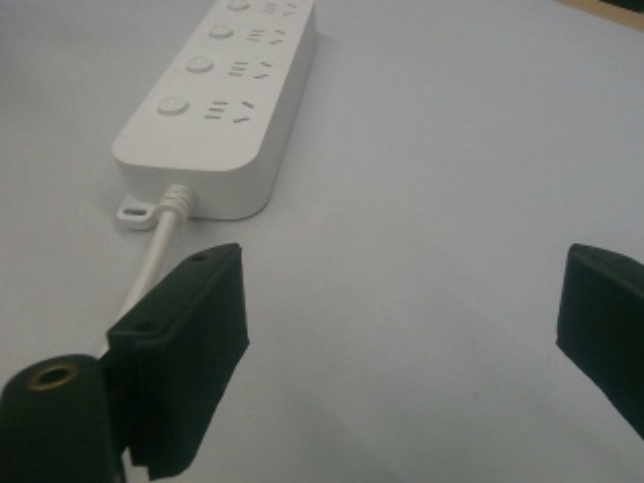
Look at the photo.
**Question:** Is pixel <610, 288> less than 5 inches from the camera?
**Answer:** Yep.

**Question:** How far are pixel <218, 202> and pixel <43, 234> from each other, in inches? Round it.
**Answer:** approx 3 inches

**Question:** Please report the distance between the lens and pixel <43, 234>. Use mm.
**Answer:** Its depth is about 212 millimetres.

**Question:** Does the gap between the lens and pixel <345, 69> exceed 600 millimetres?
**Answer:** Nope.

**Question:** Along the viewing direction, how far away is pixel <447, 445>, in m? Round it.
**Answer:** 0.15 metres or so.

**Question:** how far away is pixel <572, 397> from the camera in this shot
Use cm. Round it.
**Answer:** Looks like 16 centimetres.

